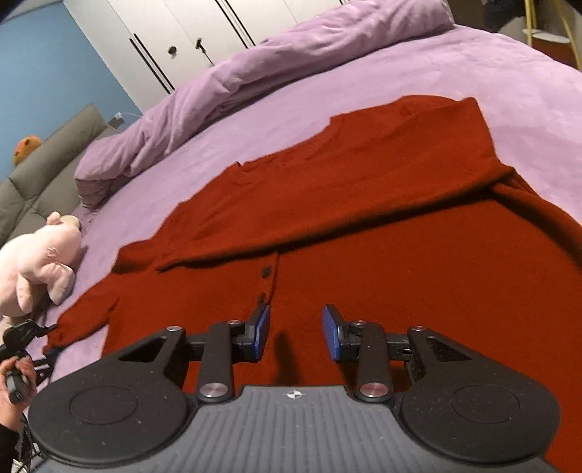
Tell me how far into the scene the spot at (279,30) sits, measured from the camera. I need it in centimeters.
approx. 166.5 cm
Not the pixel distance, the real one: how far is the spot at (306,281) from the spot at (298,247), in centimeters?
approx. 3.5 cm
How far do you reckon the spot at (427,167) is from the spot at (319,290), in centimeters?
approx. 12.7 cm
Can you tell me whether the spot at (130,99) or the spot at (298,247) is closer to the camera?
the spot at (298,247)
